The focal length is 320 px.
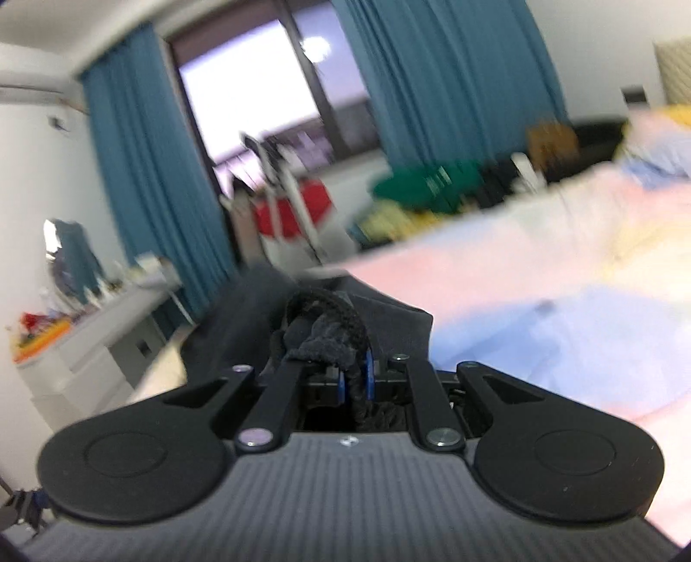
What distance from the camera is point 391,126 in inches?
66.66

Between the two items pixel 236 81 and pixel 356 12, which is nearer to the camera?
pixel 356 12

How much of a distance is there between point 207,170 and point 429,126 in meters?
1.500

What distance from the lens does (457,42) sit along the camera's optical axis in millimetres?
1547

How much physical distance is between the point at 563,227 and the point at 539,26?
2022mm

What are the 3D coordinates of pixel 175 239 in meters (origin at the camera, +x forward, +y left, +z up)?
(1.877, 1.168, 0.209)

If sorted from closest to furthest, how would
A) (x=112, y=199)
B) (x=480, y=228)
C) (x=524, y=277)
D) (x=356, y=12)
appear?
(x=524, y=277) < (x=480, y=228) < (x=356, y=12) < (x=112, y=199)

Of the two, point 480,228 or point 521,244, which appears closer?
point 521,244

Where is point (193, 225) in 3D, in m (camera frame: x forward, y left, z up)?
(1.880, 1.029, 0.294)

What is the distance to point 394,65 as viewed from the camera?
1.605m

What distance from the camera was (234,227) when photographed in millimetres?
1176

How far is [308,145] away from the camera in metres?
1.986

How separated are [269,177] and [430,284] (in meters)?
1.022

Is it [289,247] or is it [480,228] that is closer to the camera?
[480,228]

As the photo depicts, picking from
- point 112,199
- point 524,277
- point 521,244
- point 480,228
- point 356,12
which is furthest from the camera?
point 112,199

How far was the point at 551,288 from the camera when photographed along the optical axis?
0.433 m

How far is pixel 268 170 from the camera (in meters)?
1.336

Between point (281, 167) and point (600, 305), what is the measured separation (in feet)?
4.056

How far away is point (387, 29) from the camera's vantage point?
4.938 feet

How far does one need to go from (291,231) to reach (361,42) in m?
1.190

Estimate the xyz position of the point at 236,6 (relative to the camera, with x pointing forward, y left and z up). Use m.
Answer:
(1.609, 0.844, 1.911)

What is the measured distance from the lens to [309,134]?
196.4cm

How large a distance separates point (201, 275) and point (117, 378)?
38.50 inches
